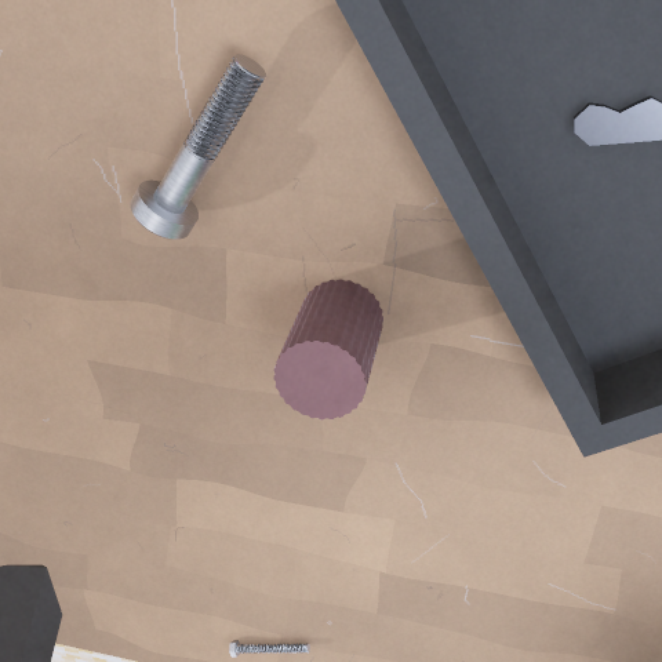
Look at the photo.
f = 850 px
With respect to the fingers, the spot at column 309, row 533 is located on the left.
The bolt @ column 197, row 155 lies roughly 10.9cm from the fingertips.
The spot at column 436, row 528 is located 13.4cm from the end effector's fingertips.
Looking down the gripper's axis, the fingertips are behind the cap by 7.3cm.
